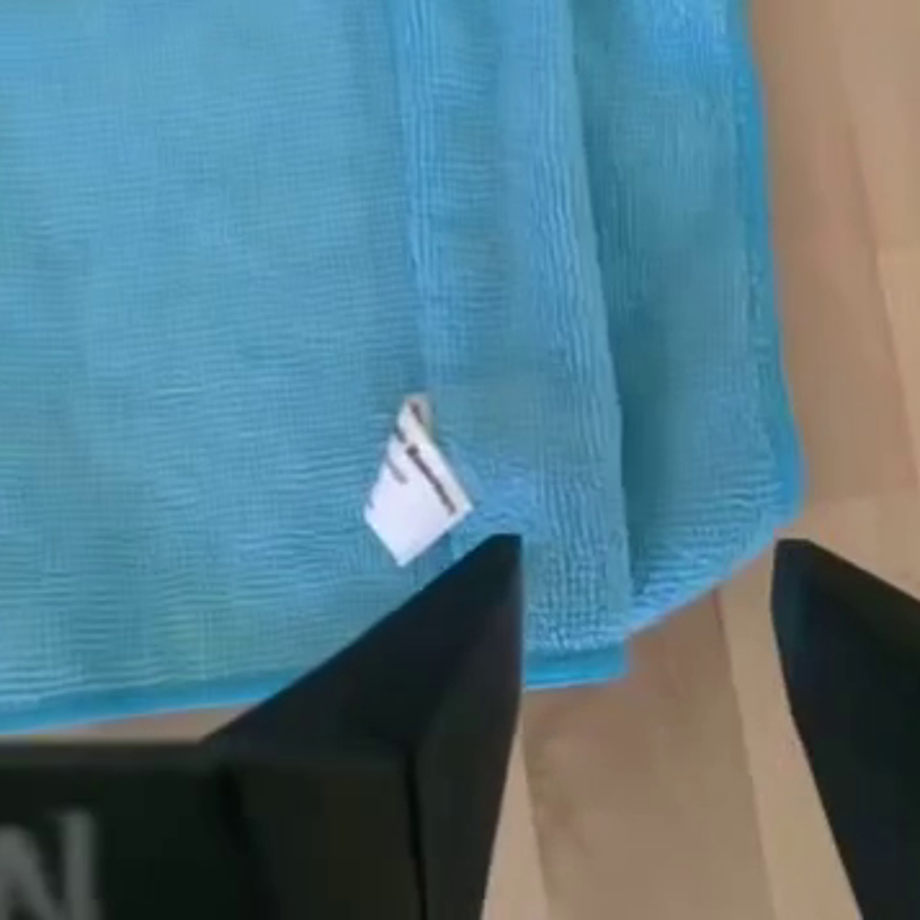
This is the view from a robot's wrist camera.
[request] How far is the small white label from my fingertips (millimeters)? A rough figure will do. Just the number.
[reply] 73
